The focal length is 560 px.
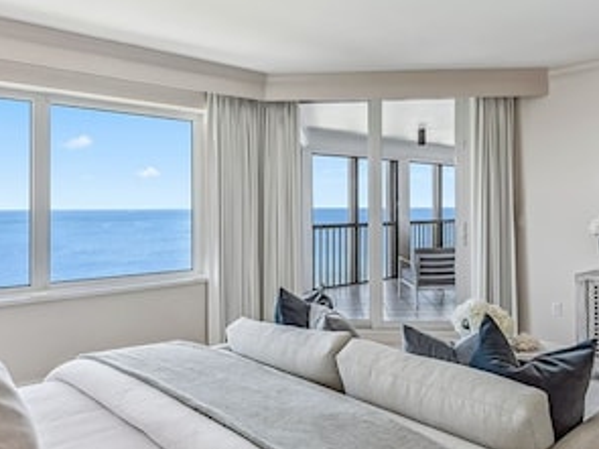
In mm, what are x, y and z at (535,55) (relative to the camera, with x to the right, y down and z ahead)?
(1750, -1255, 4049)

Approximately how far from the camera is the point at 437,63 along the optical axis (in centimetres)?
431

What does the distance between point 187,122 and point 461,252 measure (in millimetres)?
2580

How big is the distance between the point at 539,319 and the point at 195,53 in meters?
3.48

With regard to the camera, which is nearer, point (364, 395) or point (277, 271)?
point (364, 395)

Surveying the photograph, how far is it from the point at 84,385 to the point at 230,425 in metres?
0.77

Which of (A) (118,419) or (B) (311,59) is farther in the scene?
(B) (311,59)

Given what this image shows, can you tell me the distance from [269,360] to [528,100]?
3.50 m

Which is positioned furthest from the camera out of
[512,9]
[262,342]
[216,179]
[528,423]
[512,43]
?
[216,179]

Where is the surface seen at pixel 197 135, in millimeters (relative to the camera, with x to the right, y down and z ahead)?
(-848, -756, 4647)

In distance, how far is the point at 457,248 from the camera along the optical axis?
4781mm

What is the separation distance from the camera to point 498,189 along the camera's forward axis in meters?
4.64

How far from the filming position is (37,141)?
152 inches

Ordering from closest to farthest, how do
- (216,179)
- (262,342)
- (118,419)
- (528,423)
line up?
1. (528,423)
2. (118,419)
3. (262,342)
4. (216,179)

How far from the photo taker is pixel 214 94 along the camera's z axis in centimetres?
441

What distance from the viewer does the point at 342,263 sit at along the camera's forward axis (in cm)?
582

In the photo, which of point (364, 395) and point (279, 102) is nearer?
point (364, 395)

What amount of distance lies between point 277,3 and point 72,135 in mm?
1969

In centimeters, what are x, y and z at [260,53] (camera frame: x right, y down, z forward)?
(-28, -125, 403)

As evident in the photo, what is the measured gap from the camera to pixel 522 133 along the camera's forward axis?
465cm

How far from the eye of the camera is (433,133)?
5.32 m

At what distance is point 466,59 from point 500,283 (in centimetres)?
184

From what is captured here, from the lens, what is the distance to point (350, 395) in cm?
196
